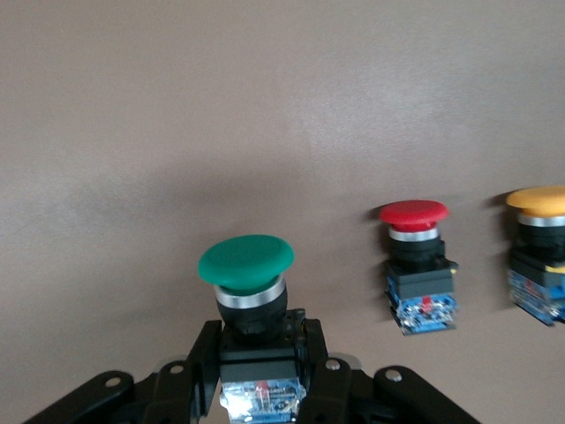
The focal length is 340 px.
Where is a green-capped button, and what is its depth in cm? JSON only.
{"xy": [244, 262], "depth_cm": 13.5}
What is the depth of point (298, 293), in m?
0.23
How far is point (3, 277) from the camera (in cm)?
23.8
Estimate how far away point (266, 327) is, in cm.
13.9
